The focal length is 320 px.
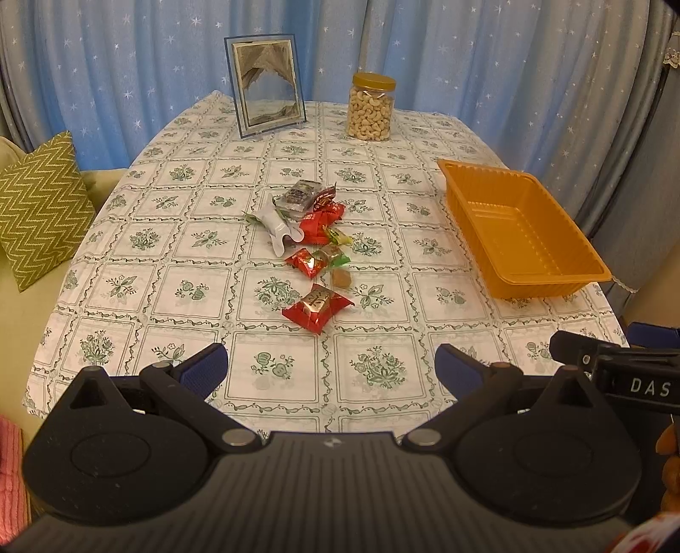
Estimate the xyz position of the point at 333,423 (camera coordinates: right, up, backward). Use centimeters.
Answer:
(0.2, -13.4, -25.4)

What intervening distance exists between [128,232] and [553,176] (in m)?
1.534

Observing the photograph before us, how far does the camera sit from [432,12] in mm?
663

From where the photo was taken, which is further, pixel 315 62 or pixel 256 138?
pixel 315 62

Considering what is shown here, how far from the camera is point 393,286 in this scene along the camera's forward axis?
0.369m

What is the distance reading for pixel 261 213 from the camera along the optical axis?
0.412 metres

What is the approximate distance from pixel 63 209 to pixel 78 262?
596 mm

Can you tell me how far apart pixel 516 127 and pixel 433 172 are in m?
0.668

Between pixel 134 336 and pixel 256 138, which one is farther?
pixel 256 138

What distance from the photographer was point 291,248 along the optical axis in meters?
0.400

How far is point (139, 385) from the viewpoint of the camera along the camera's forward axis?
3.20 inches

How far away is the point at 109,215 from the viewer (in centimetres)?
41.6

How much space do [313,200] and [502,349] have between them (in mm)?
320

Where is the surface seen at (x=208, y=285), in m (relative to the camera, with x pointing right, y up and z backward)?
(-0.142, -0.019, -0.347)

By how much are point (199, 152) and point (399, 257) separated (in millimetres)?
440

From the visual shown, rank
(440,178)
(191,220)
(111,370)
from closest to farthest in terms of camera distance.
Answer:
1. (111,370)
2. (191,220)
3. (440,178)

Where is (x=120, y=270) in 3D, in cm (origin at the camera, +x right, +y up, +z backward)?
(-27.3, -0.2, -34.7)

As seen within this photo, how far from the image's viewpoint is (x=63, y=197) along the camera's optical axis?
690 mm

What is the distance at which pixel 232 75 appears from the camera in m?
0.516

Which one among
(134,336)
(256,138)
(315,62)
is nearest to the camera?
(134,336)

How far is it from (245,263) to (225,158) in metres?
0.280

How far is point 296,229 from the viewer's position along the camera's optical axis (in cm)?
38.5

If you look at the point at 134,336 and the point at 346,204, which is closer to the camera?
the point at 134,336
